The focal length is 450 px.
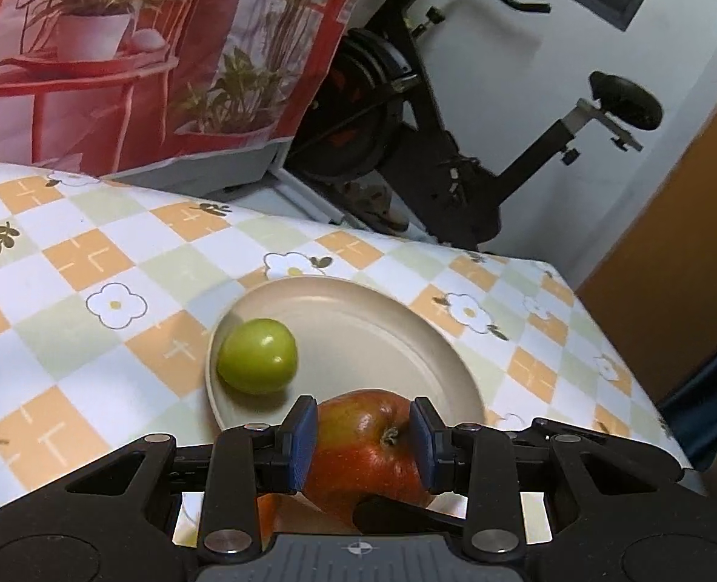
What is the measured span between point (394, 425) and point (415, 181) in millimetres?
1188

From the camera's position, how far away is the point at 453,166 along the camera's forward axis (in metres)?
1.027

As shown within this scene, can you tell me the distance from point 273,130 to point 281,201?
257 millimetres

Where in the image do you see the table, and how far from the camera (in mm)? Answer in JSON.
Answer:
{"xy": [68, 266], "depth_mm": 280}

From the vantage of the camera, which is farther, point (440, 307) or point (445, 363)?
point (440, 307)

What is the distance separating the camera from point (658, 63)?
0.999m

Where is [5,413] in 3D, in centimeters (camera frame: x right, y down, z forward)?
(-19.6, 6.6, 18.8)

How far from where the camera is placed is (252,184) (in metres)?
1.348

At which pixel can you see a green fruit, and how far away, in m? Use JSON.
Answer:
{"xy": [257, 355], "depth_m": 0.252}

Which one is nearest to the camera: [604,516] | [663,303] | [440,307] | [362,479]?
[604,516]

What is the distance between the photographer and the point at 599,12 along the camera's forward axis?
1.070 meters

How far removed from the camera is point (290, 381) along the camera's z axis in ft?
0.864

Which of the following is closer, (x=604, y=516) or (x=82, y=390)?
(x=604, y=516)

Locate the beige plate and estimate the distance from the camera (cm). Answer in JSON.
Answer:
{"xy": [431, 358], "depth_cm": 35.2}

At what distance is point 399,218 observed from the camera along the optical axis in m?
1.488

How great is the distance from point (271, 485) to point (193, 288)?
248 mm

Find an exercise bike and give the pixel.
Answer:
(431, 133)

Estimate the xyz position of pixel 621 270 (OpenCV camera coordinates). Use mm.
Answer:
(517, -43, 785)

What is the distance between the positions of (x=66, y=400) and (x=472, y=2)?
1506mm

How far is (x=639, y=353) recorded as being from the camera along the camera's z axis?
0.807 metres

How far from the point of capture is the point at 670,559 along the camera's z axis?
45mm
